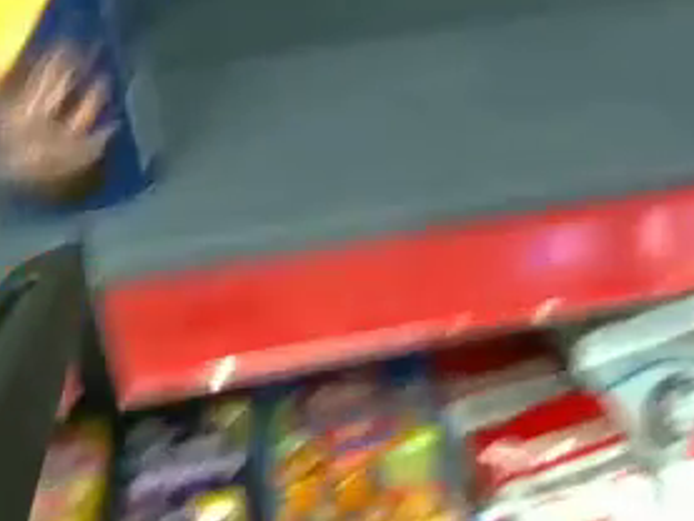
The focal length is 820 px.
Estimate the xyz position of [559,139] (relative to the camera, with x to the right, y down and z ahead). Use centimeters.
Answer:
(8.8, -5.0, 34.5)

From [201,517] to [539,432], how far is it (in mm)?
287

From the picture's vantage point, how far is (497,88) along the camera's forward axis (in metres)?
0.377

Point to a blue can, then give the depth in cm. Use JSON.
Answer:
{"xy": [33, 23], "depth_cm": 26.4}

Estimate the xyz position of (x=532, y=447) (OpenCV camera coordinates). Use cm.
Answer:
(15.2, 15.4, 66.7)

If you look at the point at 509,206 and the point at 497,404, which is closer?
the point at 509,206

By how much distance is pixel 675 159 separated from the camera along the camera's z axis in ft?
1.083

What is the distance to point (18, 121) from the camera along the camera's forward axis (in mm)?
283

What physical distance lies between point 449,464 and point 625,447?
0.470 ft

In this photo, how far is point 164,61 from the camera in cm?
41.1

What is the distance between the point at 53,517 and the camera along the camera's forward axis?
25.36 inches

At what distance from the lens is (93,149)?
11.69 inches

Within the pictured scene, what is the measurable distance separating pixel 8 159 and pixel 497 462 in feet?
1.590

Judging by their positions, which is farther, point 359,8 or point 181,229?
point 359,8

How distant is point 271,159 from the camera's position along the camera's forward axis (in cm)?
34.3

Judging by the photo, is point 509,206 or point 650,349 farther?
point 650,349

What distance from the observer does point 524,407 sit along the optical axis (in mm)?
709

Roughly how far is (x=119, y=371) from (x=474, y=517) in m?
0.439
